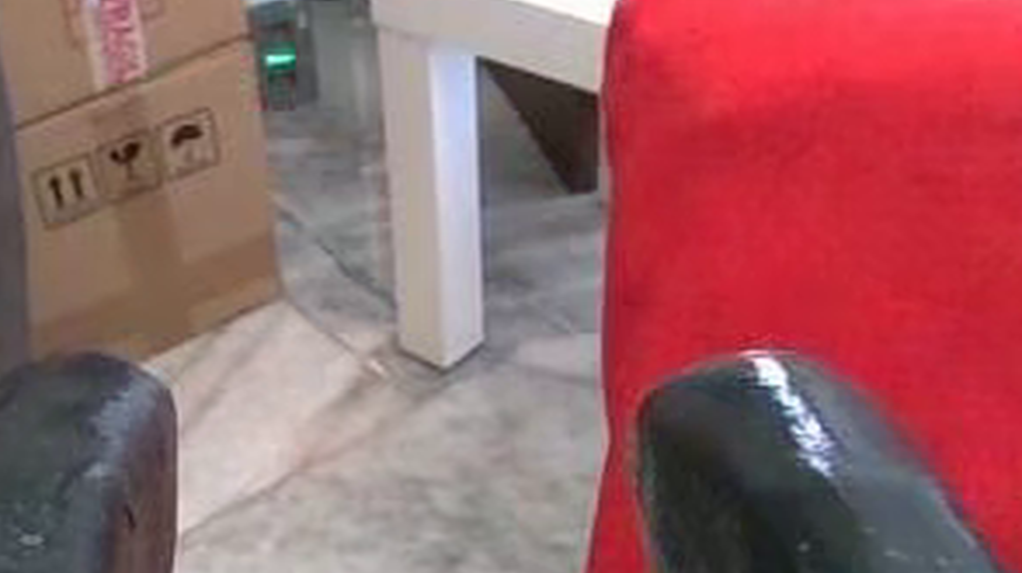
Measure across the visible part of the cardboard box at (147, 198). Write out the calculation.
True size ≈ 19.8 cm
Opposite edges: (139, 88), (158, 348)
Size in the image = √((158 − 139)² + (348 − 88)²) = 261 px
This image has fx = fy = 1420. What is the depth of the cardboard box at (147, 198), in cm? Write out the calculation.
Distance from the camera = focal length × true size ÷ size in the image = 1420 × 19.8 ÷ 261 = 107.7 cm
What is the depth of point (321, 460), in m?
0.963
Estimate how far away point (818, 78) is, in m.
0.318
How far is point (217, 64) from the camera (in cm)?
99.8
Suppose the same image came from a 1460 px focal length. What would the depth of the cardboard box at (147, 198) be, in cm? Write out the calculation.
Distance from the camera = focal length × true size ÷ size in the image = 1460 × 19.8 ÷ 261 = 110.8 cm
